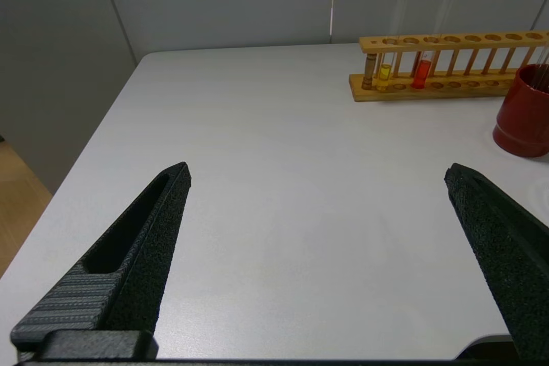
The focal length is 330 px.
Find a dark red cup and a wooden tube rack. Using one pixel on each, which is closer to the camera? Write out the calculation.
Dark red cup: pixel (537, 116), depth ≈ 37.4 cm
Wooden tube rack: pixel (469, 82), depth ≈ 50.9 cm
Comparison: 37.4 < 50.9
Closer: dark red cup
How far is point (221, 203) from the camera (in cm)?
37.9
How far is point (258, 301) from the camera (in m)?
0.297
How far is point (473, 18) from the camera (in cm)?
64.6
